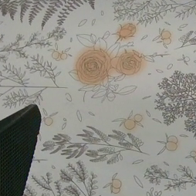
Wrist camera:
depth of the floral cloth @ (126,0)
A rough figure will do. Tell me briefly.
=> About 35cm.
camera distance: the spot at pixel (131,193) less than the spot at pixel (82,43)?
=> Yes.
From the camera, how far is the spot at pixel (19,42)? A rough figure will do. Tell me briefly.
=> It's about 37cm away.
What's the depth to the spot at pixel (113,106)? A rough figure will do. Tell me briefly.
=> Roughly 32cm from the viewpoint.
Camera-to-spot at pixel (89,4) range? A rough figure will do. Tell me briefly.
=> Estimated at 36cm.
